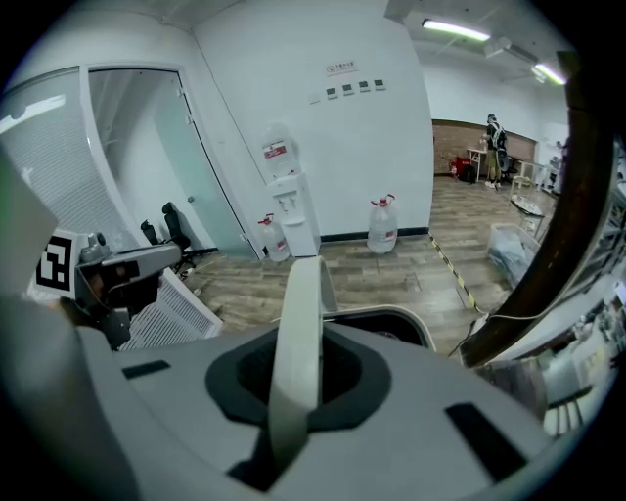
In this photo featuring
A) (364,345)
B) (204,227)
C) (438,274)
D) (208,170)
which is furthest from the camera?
(204,227)

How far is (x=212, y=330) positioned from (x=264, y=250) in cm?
103.8

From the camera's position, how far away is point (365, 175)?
1.170 m

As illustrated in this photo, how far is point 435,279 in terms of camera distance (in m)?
0.916

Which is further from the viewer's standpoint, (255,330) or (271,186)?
(271,186)

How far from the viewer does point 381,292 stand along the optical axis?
99.9 centimetres

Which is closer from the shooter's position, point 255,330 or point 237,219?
point 255,330

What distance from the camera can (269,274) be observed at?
4.822ft

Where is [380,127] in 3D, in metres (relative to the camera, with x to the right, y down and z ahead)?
(0.558, -0.962, 0.896)

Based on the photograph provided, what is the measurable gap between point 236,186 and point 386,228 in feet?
4.848

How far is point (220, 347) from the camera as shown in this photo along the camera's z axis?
6.0 cm

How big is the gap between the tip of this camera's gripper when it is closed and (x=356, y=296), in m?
1.032

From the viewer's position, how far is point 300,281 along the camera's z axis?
0.340 feet

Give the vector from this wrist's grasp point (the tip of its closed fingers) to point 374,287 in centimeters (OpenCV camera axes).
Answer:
(49.5, 22.6, 94.4)

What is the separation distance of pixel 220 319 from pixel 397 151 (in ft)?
6.839

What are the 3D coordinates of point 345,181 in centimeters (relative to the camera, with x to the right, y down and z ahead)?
(32.6, -62.2, 124.5)

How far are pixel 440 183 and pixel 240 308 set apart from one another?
3853mm

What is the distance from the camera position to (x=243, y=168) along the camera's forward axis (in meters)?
1.325

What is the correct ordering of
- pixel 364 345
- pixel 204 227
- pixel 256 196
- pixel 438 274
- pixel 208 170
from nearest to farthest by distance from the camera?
pixel 364 345
pixel 438 274
pixel 208 170
pixel 256 196
pixel 204 227

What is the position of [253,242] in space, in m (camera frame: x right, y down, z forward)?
(-0.631, -0.092, 1.611)

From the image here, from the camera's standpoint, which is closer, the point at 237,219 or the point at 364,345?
the point at 364,345

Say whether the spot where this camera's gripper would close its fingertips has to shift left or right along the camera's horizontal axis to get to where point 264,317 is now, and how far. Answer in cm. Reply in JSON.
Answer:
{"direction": "left", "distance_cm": 34.3}

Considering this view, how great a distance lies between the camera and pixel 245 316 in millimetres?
1111

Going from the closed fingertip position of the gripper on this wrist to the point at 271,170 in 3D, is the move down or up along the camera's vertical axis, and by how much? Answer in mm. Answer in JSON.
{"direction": "up", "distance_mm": 722}

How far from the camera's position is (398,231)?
1.390 meters

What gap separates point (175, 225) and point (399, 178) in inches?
123.01

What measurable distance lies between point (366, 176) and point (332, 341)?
138.8 cm
